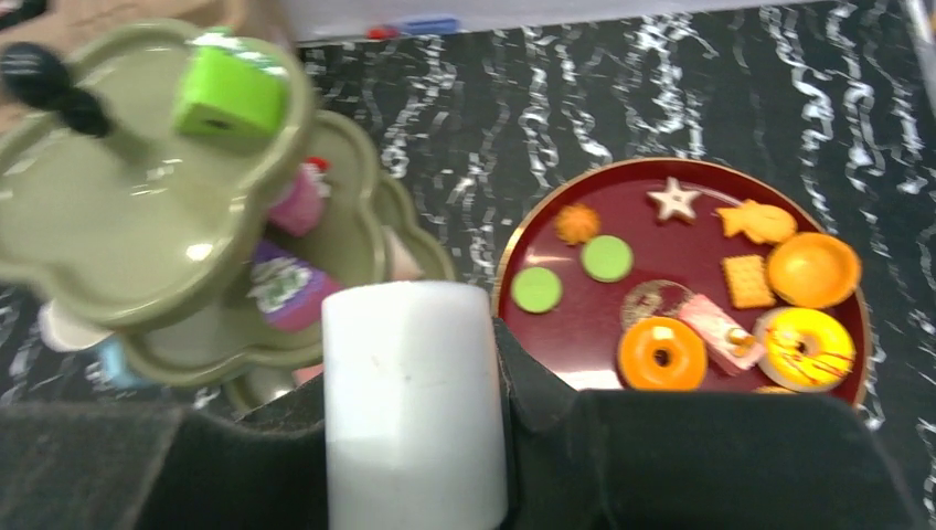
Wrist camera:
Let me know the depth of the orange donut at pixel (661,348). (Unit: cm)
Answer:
39.1
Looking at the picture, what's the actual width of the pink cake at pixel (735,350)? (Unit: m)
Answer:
0.029
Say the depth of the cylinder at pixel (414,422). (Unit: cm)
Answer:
7.4
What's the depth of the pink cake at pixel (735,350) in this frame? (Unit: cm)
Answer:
37.2
